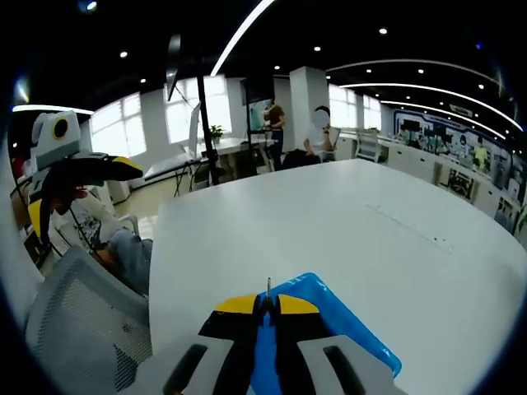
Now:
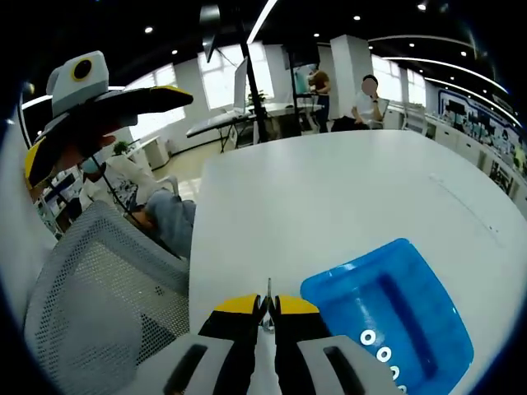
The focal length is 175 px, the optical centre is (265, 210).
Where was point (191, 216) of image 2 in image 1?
[149, 255]
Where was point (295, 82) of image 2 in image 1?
[250, 119]
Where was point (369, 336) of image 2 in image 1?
hidden
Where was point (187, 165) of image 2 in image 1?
[147, 201]
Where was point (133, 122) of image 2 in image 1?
[101, 183]
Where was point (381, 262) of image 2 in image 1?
[296, 295]
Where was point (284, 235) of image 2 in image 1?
[221, 275]
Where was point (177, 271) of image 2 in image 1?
[139, 305]
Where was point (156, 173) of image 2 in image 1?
[117, 208]
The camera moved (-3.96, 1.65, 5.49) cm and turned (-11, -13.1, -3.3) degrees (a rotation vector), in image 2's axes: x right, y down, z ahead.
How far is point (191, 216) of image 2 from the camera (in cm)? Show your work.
Same point in image 1: (149, 255)
Lens distortion: too large to triangulate
Depth by eye ≈ 75.4 cm
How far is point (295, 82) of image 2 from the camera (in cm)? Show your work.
Same point in image 1: (250, 119)
Lens distortion: too large to triangulate
Depth by eye ≈ 147.8 cm
